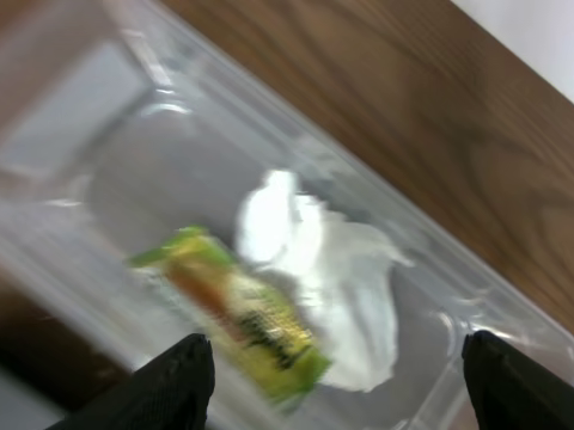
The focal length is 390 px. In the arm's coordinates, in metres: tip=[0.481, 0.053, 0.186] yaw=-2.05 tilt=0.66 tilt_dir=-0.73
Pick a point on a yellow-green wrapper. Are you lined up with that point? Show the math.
Yellow-green wrapper: pixel (245, 317)
Where the gripper would land if it went straight down: (286, 312)
Error right in the picture ~ -0.023 m
Error up in the picture ~ -0.003 m
Picture right, in the arm's axes = (cos(yaw), sin(yaw)) = (cos(-2.05), sin(-2.05)) = (-0.461, -0.887)
Picture up, in the arm's axes = (-sin(yaw), cos(yaw)) = (0.887, -0.461)
Move = error right * picture right + error up * picture up = -0.023 * (-0.461, -0.887) + (-0.003) * (0.887, -0.461) = (0.008, 0.022) m
New position = tip + move = (0.481, 0.053) + (0.008, 0.022) = (0.489, 0.075) m
Length of the move = sqrt(0.008**2 + 0.022**2) = 0.023 m
Lined up (within 0.02 m)? 0.023 >= 0.02, so no
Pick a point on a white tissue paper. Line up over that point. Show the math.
White tissue paper: pixel (299, 240)
Where the gripper would land if it went straight down: (286, 312)
Error right in the picture ~ 0.008 m
Error up in the picture ~ 0.045 m
Picture right, in the arm's axes = (cos(yaw), sin(yaw)) = (cos(-2.05), sin(-2.05)) = (-0.461, -0.887)
Picture up, in the arm's axes = (-sin(yaw), cos(yaw)) = (0.887, -0.461)
Move = error right * picture right + error up * picture up = 0.008 * (-0.461, -0.887) + 0.045 * (0.887, -0.461) = (0.036, -0.028) m
New position = tip + move = (0.481, 0.053) + (0.036, -0.028) = (0.517, 0.025) m
Length of the move = sqrt(0.036**2 + (-0.028)**2) = 0.046 m
Lined up already (within 0.02 m)? 0.046 >= 0.02, so no
